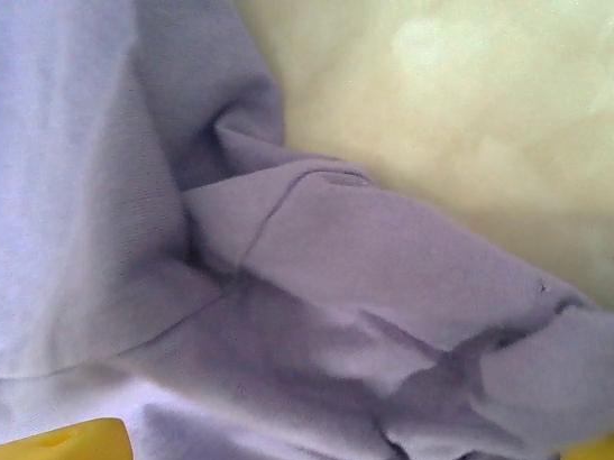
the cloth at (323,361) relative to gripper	left: 1 centimetre, up: 1 centimetre and forward: 2 centimetres
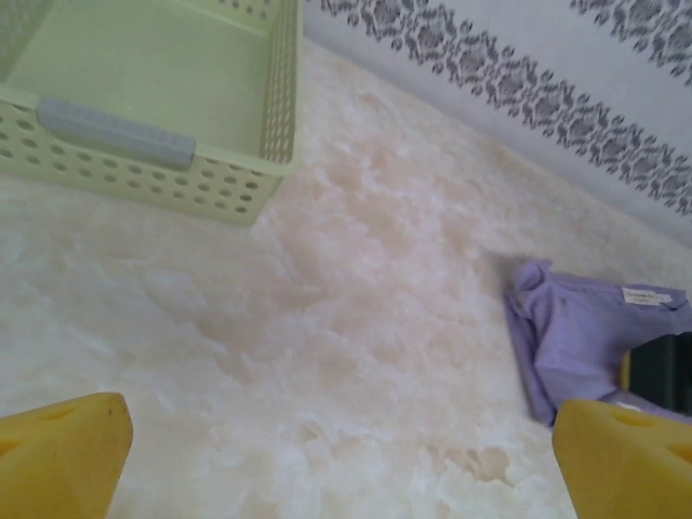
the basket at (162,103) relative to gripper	left: 15 centimetres, up: 4 centimetres and forward: 32 centimetres
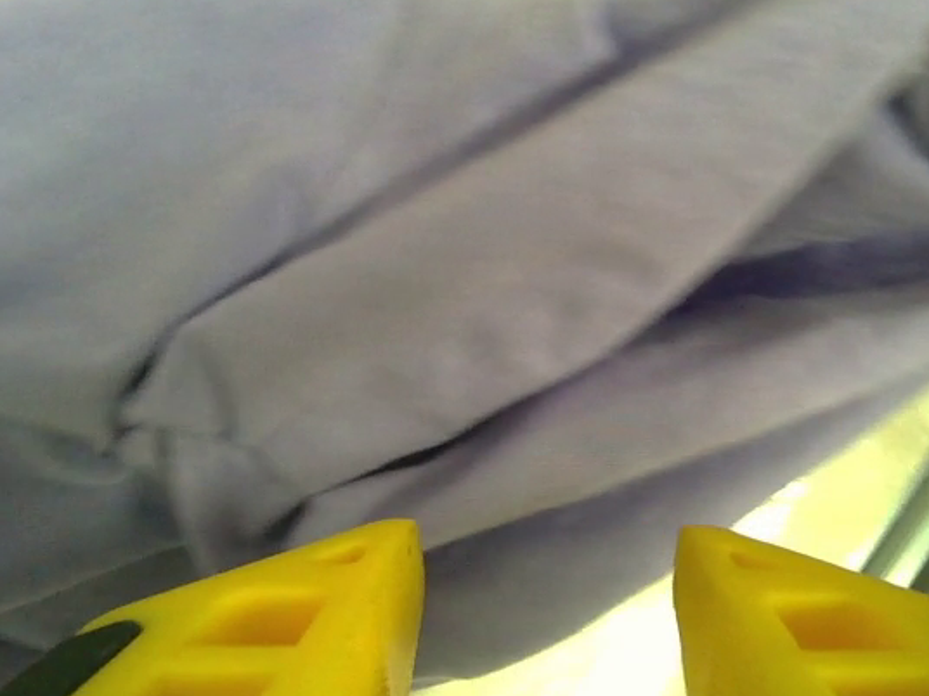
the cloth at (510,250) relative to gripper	left: 1 centimetre, up: 3 centimetres and forward: 3 centimetres
